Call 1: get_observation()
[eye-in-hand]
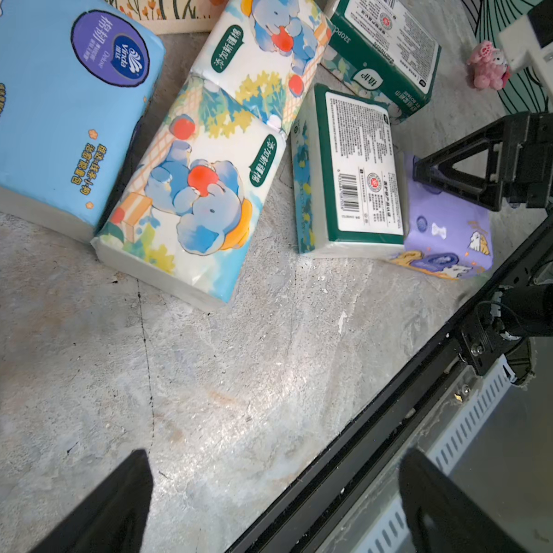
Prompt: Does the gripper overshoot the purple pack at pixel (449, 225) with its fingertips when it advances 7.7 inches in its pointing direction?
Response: No.

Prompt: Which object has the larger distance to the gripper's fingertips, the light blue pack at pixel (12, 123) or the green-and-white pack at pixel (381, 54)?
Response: The green-and-white pack.

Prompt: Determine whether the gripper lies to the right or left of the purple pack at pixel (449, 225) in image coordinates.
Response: Left.

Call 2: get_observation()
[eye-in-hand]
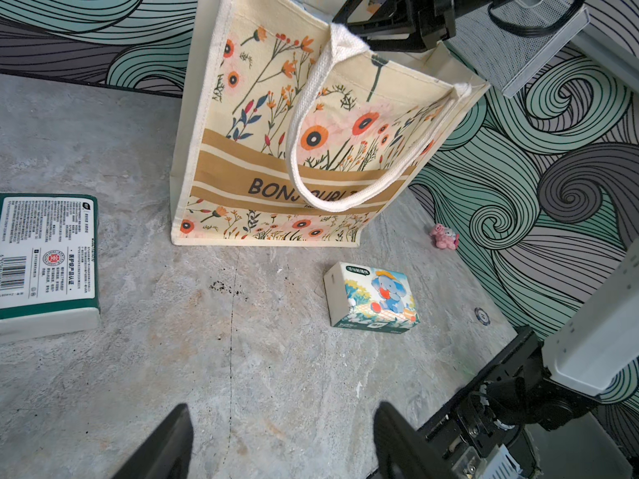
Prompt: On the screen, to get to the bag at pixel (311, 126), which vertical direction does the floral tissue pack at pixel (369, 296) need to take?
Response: Up.

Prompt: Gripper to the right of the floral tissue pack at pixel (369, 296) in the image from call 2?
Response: No.

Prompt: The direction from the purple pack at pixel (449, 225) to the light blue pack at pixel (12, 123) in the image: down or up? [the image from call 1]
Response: Up.

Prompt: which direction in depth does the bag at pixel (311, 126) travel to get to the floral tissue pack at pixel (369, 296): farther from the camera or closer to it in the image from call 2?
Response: Farther.

